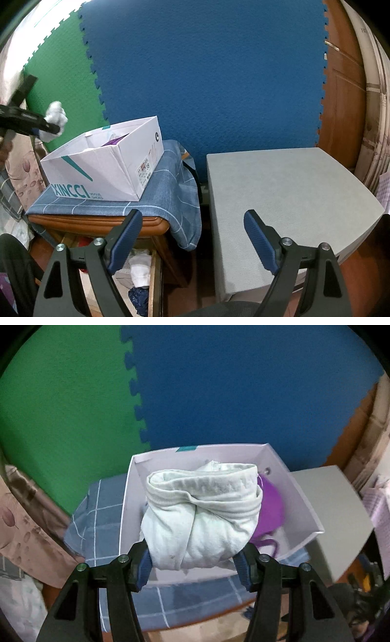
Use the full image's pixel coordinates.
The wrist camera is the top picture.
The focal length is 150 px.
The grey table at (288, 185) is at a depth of 11.6 inches.
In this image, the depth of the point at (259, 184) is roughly 12.4 inches.
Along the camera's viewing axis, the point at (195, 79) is 18.3 inches out.
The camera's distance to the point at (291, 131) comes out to 21.2 inches.
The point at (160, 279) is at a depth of 10.9 inches.
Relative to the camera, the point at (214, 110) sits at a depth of 20.6 inches.
